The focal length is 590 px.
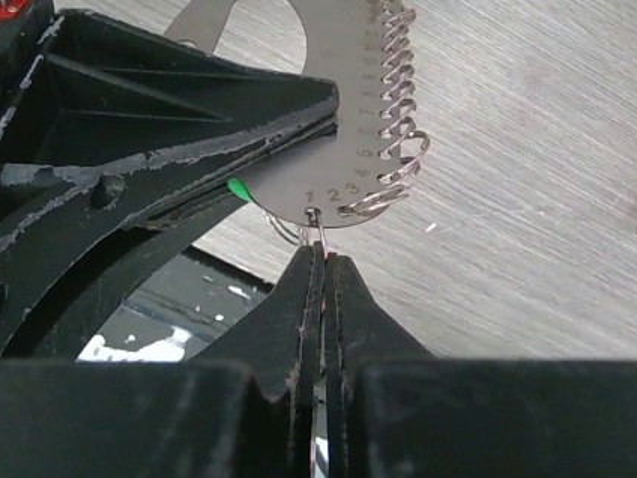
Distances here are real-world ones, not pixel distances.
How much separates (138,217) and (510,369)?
118mm

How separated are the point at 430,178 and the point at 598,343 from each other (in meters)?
0.195

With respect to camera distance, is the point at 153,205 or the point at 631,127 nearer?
the point at 153,205

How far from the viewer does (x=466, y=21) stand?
33.5cm

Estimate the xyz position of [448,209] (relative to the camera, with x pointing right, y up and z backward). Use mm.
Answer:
(88, 20, -398)

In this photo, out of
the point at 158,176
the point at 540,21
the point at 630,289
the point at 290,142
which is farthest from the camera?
the point at 630,289

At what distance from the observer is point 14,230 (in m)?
0.106

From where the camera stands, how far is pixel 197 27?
215 millimetres

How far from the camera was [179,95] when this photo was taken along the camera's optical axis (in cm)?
16.4

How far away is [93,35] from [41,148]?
1.57 inches

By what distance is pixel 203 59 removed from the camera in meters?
0.168

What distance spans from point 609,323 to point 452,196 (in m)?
0.165

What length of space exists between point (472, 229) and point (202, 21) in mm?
252

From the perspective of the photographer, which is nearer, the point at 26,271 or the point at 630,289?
the point at 26,271

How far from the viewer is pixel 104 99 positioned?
15.2 cm

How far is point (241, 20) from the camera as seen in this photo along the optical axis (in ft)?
1.115

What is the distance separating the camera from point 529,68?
1.137ft

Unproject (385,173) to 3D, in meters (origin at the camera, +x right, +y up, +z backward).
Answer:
(0.019, 0.019, -0.167)

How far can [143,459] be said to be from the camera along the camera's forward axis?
0.032 meters

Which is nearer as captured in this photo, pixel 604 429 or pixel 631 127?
pixel 604 429

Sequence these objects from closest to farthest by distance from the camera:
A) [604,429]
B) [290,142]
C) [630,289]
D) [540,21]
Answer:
[604,429]
[290,142]
[540,21]
[630,289]

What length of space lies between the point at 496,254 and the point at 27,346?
1.131ft

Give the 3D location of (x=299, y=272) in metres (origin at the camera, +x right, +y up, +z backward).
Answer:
(-0.004, -0.007, -0.123)
